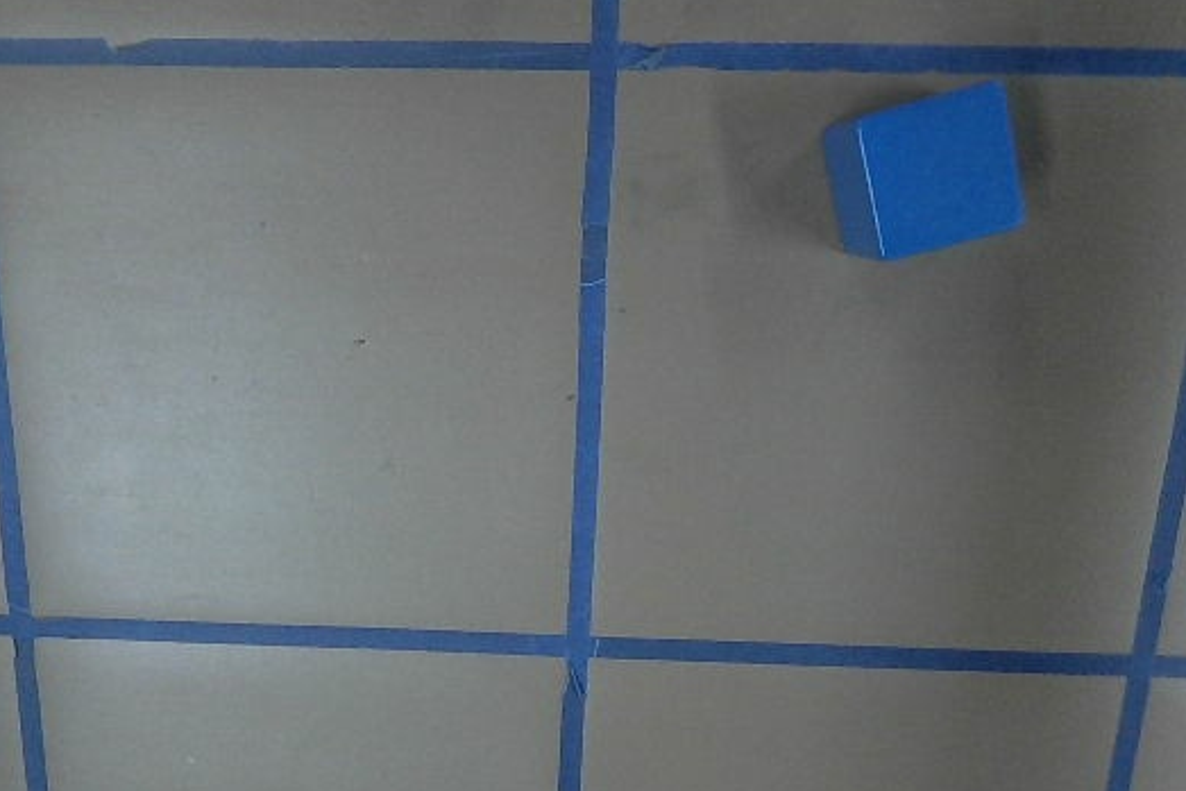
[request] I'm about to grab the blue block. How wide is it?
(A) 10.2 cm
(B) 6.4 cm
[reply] B
